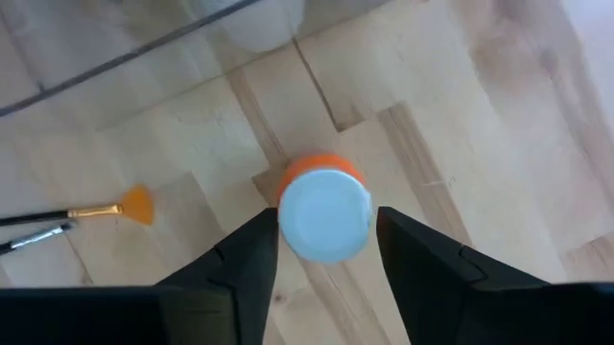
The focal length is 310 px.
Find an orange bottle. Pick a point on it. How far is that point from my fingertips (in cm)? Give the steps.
Where the fingertips would meet: at (336, 223), depth ≈ 10.9 cm
Orange bottle: at (324, 213), depth ≈ 9.2 cm
Ahead = object depth − fingertip depth = 9.2 − 10.9 = -1.7 cm
Right of the fingertips ≈ -0.5 cm
Down from the fingertips ≈ -0.6 cm
Straight-line distance = √(ahead² + right² + down²) = √((-1.7)² + (-0.5)² + (-0.6)²) = 1.9 cm
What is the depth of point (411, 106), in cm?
18.1
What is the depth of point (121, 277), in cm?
19.0
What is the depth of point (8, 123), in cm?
18.2
